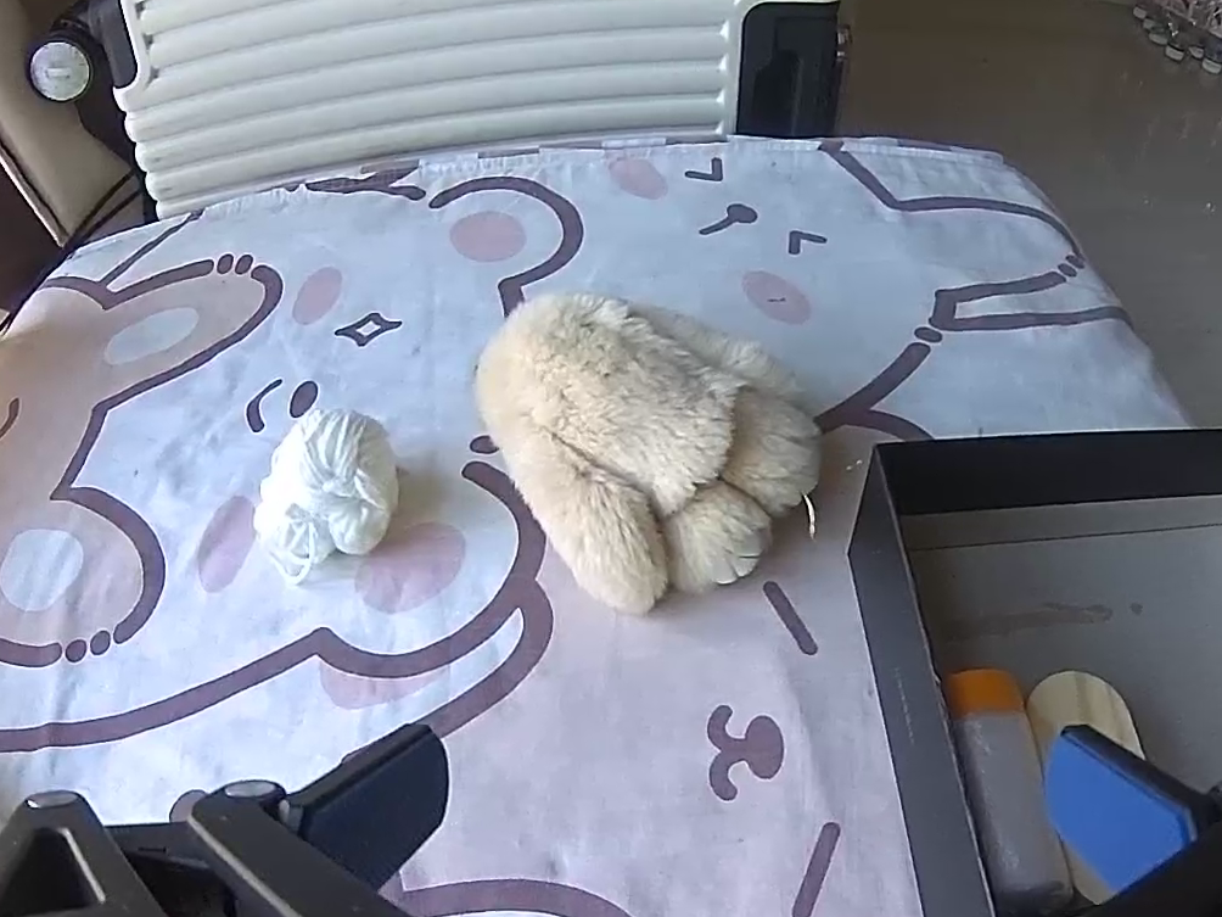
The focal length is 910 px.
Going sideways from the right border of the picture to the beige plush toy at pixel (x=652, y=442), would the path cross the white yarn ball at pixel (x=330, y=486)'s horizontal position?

no

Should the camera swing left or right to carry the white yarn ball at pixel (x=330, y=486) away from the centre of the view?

right

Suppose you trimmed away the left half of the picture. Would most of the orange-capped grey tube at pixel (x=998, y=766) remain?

yes

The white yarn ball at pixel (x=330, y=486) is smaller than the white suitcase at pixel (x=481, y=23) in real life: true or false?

true

